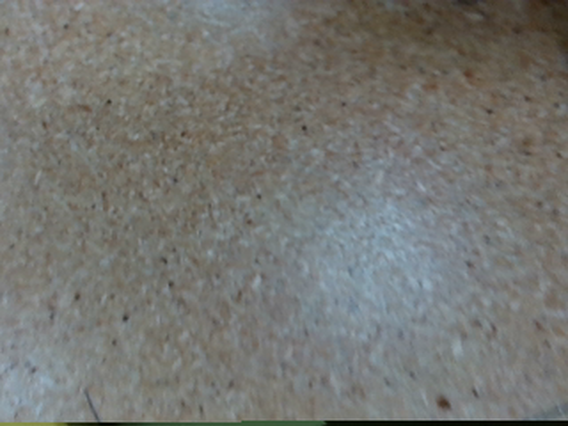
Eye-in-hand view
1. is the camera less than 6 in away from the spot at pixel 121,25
yes
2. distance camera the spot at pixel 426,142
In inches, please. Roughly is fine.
The camera is 5 in from the spot at pixel 426,142.
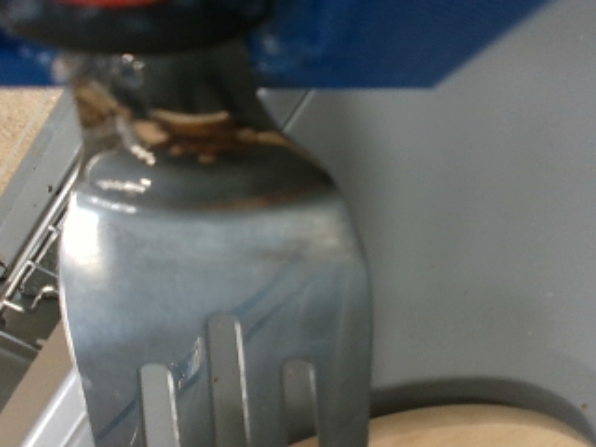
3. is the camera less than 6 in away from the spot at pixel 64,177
no
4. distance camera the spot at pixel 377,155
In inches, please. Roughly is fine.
The camera is 5 in from the spot at pixel 377,155.
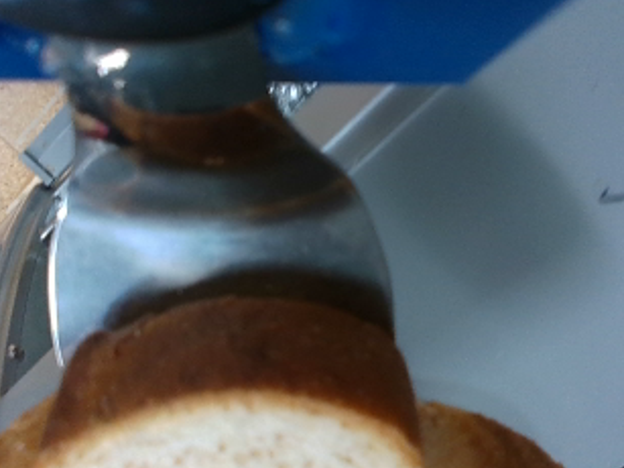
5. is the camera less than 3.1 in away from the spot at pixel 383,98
no
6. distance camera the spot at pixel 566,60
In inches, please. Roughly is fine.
The camera is 6 in from the spot at pixel 566,60.
